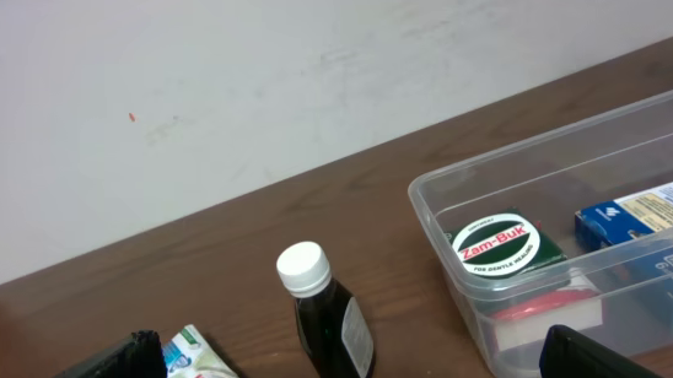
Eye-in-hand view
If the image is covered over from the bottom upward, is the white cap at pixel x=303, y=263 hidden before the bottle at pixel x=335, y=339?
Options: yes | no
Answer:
no
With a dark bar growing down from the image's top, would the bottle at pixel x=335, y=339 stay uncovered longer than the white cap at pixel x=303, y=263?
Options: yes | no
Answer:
yes
